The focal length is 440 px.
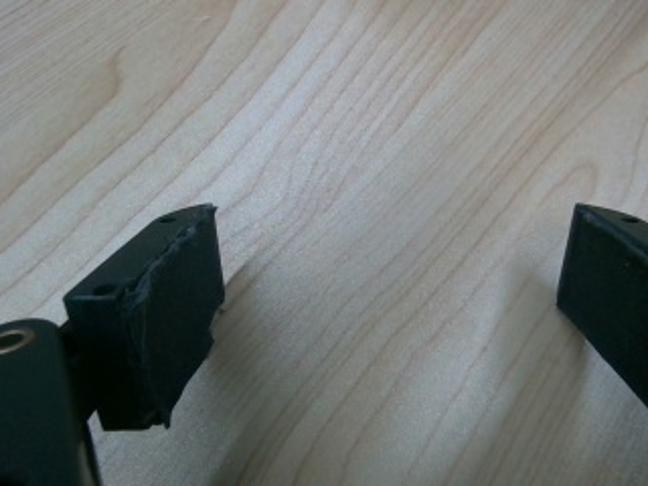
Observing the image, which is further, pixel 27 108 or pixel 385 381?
pixel 27 108

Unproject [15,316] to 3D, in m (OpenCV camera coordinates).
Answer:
(-0.069, 0.017, 0.104)

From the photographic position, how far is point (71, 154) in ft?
0.400

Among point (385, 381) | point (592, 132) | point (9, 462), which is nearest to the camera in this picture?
point (9, 462)

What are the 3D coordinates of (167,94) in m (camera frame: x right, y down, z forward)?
(-0.045, -0.043, 0.129)

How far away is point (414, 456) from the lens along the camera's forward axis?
0.085 m

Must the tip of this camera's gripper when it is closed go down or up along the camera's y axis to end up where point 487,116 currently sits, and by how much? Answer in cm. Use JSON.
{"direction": "up", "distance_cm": 4.2}

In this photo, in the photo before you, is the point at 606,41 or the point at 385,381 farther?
the point at 606,41

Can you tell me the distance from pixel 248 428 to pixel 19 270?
67mm

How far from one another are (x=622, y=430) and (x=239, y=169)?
10.6 cm

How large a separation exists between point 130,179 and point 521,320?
0.103 m

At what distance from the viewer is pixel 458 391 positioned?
0.090 m

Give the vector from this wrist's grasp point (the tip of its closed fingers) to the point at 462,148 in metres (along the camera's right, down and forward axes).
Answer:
(0.018, -0.032, 0.004)

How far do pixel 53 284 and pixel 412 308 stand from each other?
83mm

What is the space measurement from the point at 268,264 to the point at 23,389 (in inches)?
2.23

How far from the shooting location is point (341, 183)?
11.3 cm

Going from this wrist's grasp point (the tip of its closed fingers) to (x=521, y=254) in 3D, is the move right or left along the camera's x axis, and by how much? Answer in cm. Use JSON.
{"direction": "right", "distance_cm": 2.8}

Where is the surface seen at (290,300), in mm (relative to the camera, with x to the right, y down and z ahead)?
(-7, 13, 101)

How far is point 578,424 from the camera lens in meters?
0.085

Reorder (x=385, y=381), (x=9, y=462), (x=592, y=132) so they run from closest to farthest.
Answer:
1. (x=9, y=462)
2. (x=385, y=381)
3. (x=592, y=132)

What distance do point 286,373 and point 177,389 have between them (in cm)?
2.6

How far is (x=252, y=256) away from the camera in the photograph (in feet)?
0.348

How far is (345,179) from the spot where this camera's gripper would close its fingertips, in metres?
0.027

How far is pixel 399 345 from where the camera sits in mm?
95

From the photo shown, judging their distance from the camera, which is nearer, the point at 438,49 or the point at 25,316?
the point at 25,316

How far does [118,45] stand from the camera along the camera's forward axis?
13.9 centimetres

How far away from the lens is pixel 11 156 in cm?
12.3
